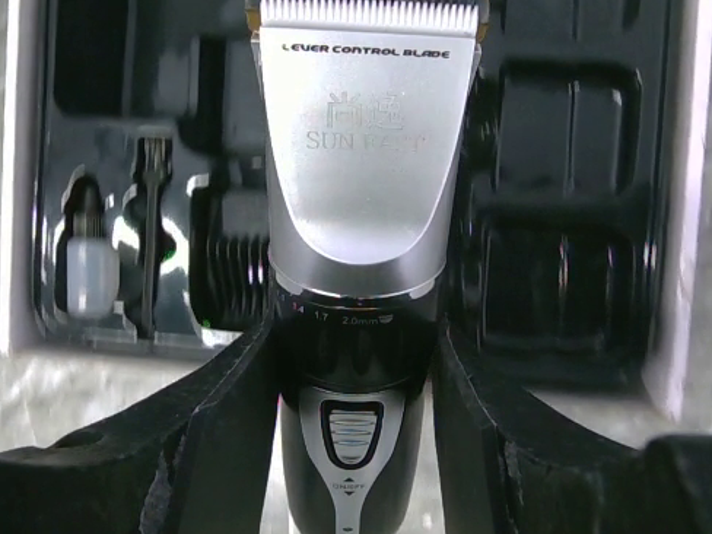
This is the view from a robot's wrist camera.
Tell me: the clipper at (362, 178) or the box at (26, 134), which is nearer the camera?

the clipper

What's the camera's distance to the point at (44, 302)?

~25.0 cm

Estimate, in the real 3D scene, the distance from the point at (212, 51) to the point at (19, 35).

~7.6 cm

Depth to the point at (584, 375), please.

~21.9 cm

